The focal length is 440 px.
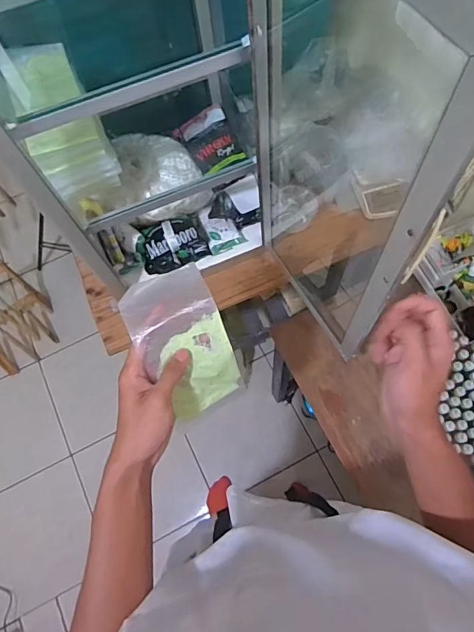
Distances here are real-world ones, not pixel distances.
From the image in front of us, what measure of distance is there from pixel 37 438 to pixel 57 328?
40.6cm

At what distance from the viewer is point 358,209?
3.048ft

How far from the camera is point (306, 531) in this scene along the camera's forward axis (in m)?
0.508

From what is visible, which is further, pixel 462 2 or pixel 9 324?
pixel 9 324

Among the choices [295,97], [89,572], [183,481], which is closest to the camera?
[89,572]

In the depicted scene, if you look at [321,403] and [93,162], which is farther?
[321,403]

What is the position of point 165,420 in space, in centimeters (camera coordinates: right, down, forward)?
(-7.5, 10.9, 46.8)

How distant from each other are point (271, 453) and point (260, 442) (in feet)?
0.180

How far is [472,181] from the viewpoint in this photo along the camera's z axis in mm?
854

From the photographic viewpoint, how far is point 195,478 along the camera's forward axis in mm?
1507

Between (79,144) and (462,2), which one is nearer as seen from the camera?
(462,2)

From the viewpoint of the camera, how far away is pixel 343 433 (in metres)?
0.865

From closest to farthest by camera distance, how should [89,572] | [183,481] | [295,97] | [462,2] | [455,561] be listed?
[462,2] < [455,561] < [89,572] < [295,97] < [183,481]

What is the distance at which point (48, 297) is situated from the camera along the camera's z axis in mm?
1738

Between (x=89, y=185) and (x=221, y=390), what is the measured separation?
0.387 m

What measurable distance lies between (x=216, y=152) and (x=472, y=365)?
64.5 centimetres

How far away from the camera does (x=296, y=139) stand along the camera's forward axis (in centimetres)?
84.6

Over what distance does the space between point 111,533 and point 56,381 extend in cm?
131.9

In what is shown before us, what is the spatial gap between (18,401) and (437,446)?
1.580 m

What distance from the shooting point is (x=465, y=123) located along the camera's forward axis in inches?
10.87

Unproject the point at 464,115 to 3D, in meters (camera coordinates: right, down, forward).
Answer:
(0.145, -0.128, 0.274)

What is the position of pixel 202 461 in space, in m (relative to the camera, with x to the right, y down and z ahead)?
(-0.117, 0.497, 1.526)

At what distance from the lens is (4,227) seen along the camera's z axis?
1.750 m
